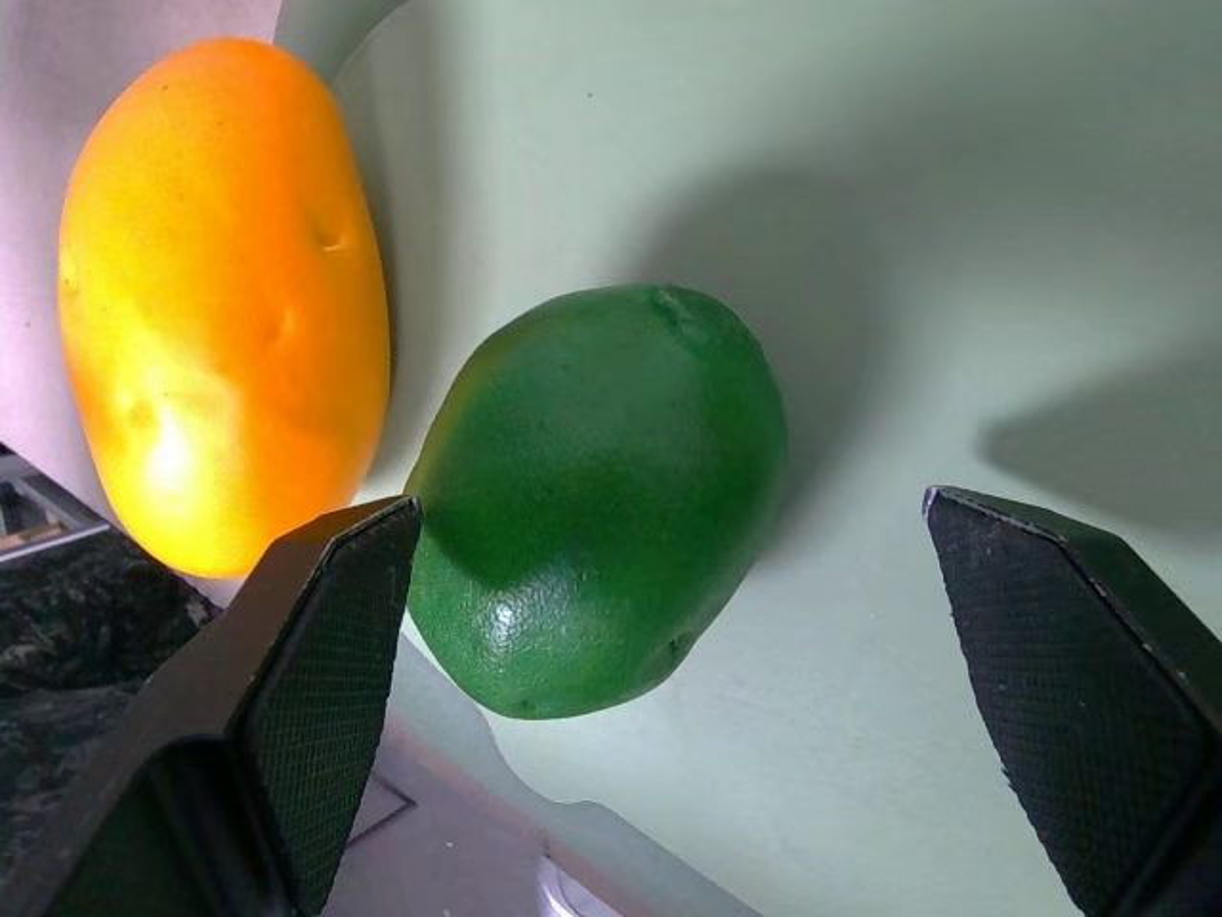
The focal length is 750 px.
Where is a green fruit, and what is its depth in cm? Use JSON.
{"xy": [602, 495], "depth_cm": 9.4}
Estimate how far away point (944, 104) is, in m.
0.10
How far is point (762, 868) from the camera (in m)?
0.15
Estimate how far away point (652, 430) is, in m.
0.09
